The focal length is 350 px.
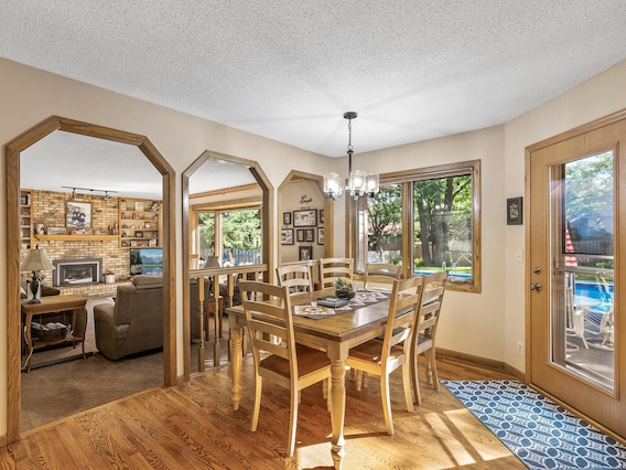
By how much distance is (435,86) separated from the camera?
8.85 ft

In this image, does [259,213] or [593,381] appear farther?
[259,213]

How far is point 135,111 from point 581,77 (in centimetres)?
344

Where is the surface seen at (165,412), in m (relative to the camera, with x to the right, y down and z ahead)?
(-1.13, 1.35, 2.62)

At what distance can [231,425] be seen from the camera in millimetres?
2456

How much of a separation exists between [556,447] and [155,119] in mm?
3812

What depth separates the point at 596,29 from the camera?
1998 millimetres

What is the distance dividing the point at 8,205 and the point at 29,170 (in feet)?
14.6

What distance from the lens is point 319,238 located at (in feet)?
17.8

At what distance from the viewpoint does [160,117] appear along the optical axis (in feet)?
9.96

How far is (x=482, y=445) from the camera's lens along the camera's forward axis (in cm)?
227

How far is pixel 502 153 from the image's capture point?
3.64 m

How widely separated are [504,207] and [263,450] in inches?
123

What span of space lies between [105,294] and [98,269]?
64 centimetres

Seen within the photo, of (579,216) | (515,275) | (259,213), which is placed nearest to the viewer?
(579,216)

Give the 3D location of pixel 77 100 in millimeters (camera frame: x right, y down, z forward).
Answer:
(-1742, -991, 2516)

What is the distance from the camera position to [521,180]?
11.0ft

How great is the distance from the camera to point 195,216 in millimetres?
8958

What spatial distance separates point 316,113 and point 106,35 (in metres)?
1.75

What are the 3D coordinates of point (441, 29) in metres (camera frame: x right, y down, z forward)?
(0.70, -1.13, 1.95)

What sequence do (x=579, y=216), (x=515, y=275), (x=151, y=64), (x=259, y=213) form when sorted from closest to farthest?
(x=151, y=64) < (x=579, y=216) < (x=515, y=275) < (x=259, y=213)

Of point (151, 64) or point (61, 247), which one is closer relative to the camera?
point (151, 64)

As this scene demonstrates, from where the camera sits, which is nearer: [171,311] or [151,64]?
[151,64]
